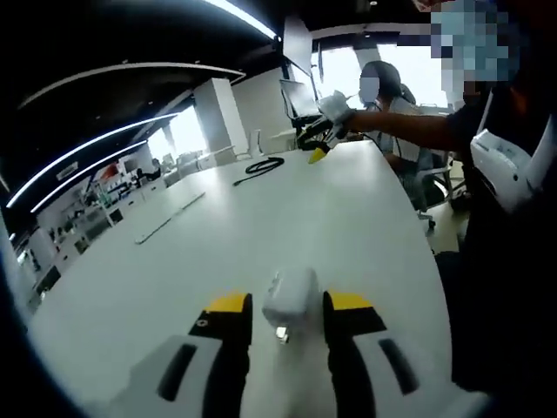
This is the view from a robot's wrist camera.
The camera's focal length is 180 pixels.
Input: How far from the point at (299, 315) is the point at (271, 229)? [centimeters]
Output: 18.4 cm
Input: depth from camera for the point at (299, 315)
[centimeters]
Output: 10.9 cm
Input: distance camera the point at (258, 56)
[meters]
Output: 3.264 m
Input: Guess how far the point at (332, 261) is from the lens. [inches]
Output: 7.6 in
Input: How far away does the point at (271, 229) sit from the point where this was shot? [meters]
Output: 0.286 m
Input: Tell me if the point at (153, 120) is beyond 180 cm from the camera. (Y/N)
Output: Y
